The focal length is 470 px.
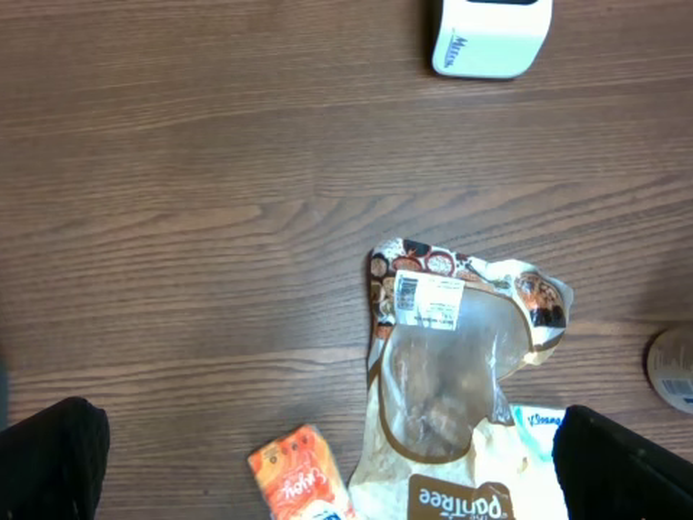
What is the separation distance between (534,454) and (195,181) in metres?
0.332

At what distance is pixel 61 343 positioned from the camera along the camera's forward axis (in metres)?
0.355

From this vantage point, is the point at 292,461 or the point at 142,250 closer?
the point at 292,461

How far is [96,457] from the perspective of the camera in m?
0.095

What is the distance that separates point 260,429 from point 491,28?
36.6 cm

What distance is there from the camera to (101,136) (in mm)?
399

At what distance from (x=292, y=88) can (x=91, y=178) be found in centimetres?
19.2

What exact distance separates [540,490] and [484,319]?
11.7cm

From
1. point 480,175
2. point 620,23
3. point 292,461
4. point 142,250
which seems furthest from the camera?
point 620,23

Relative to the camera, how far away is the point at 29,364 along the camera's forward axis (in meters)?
0.349

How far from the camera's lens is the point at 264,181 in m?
0.400

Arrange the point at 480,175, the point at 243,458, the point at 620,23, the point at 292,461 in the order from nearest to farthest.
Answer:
1. the point at 292,461
2. the point at 243,458
3. the point at 480,175
4. the point at 620,23

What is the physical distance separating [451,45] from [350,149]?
4.74 inches

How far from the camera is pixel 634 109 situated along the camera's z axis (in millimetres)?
443

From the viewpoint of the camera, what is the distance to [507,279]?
0.324 metres

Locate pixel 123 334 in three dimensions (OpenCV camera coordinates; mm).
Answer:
(-176, 59, 360)

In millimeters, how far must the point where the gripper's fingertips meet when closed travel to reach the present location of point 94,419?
47

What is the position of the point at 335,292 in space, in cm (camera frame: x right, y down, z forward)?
(-0.9, 2.6, 38.0)

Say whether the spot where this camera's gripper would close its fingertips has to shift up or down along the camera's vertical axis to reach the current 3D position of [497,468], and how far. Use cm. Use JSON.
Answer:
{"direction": "down", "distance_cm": 10.0}

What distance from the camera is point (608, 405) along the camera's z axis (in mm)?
375

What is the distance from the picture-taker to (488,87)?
0.438m

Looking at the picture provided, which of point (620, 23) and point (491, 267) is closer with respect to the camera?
point (491, 267)

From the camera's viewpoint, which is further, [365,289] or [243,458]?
[365,289]

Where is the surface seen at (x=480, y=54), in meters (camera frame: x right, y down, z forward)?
(0.114, -0.176, 0.406)

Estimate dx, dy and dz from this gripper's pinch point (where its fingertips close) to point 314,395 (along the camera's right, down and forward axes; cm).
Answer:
(-2.0, 7.0, 26.5)

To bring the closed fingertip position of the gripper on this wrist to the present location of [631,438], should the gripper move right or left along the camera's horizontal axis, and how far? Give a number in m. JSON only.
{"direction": "right", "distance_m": 0.053}

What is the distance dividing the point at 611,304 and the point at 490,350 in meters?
0.150
